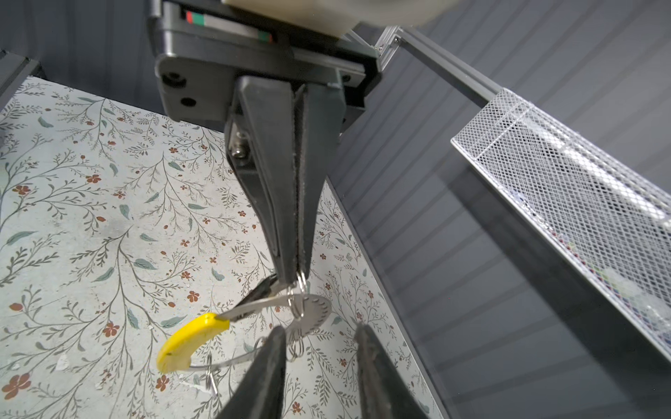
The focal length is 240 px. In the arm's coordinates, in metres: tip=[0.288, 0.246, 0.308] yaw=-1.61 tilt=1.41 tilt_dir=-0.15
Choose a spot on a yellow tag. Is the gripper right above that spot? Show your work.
Yellow tag: at (192, 340)
Going straight down, the gripper lands: below the image
Error right in the image: about -0.039 m
Error up in the image: about 0.010 m
Image right, in the arm's axes = (cos(yaw), sin(yaw)) = (cos(-1.61), sin(-1.61)) = (-0.039, -0.999)
Image up, in the arm's axes = (-sin(yaw), cos(yaw)) = (0.999, -0.039)
Move = error right * image right + error up * image up = -0.039 * (-0.039, -0.999) + 0.010 * (0.999, -0.039) = (0.012, 0.039) m
Target = tip + move = (0.288, 0.246) + (0.012, 0.039) = (0.300, 0.285) m
Length of the move = sqrt(0.012^2 + 0.039^2) = 0.041 m
Lined up (within 0.02 m)? 0.041 >= 0.02, so no
